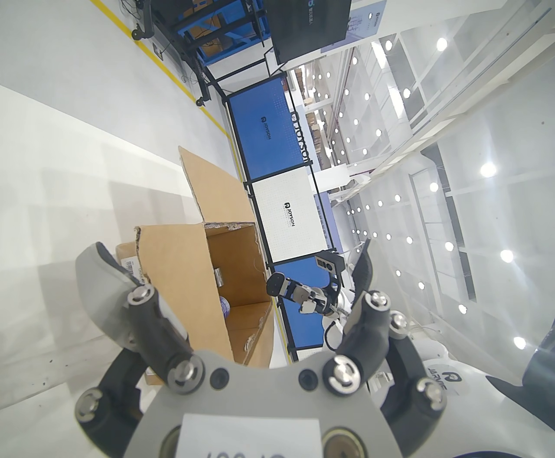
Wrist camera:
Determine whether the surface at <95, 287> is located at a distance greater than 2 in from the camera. Yes
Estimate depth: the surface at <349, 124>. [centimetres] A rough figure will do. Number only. 603
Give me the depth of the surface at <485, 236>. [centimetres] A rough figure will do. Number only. 351
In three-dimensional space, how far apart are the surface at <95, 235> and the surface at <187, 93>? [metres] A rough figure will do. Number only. 2.62
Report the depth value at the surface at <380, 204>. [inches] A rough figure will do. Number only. 251
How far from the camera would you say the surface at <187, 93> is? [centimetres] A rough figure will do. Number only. 228
